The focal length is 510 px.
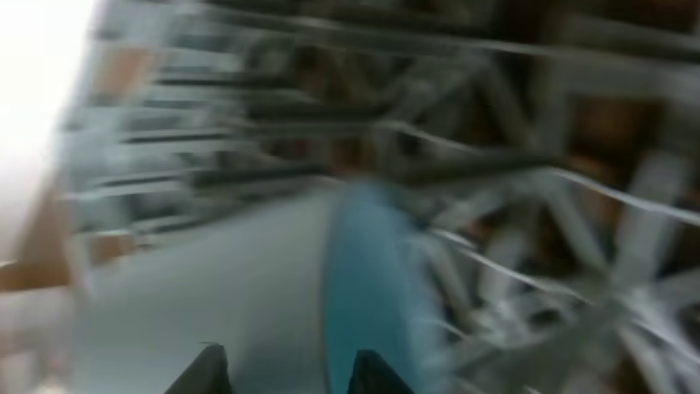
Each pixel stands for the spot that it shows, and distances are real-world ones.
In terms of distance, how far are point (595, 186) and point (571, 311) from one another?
44 millimetres

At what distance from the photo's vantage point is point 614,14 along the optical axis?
0.164 metres

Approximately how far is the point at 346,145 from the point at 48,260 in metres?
0.763

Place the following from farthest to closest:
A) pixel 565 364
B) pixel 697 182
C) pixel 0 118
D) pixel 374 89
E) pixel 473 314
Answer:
pixel 0 118 > pixel 374 89 > pixel 473 314 > pixel 565 364 > pixel 697 182

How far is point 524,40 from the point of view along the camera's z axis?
18.5 centimetres

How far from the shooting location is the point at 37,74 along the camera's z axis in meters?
0.522

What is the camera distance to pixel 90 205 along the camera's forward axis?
310 millimetres

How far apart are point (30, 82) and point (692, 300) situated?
0.607m

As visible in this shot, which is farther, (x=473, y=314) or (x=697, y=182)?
(x=473, y=314)

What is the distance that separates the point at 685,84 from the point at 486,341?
0.367ft

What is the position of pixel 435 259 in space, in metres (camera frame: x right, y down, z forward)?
(0.035, 0.026, 0.221)

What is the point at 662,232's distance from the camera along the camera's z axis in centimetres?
16.4

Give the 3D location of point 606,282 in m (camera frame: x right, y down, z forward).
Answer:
(0.082, 0.028, 0.177)

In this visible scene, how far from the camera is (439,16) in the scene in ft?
0.681

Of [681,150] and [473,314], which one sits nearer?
[681,150]

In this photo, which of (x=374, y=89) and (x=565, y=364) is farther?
(x=374, y=89)

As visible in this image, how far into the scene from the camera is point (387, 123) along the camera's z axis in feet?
0.770

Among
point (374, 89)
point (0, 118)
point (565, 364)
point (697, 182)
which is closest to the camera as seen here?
point (697, 182)

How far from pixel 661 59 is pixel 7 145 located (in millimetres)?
733

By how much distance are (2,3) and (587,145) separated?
1.554ft

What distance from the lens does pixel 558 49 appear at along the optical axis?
177 millimetres

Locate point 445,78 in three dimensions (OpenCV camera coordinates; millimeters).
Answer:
(37, -48, 210)

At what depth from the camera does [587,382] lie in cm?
18.4
